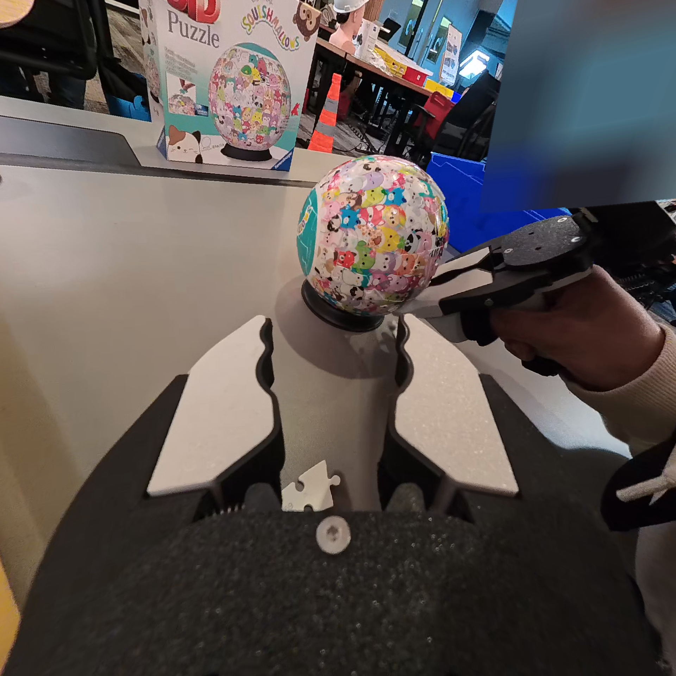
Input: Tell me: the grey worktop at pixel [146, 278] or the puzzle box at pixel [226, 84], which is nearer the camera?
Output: the grey worktop
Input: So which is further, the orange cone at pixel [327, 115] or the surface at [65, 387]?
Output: the orange cone at pixel [327, 115]
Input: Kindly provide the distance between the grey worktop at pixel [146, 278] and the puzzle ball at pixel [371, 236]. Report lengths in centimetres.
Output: 18.4 cm
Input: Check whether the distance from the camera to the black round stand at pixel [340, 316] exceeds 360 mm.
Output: no
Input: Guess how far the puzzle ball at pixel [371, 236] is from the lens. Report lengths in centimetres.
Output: 19.0 cm
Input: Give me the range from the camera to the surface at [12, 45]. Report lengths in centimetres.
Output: 107.1 cm
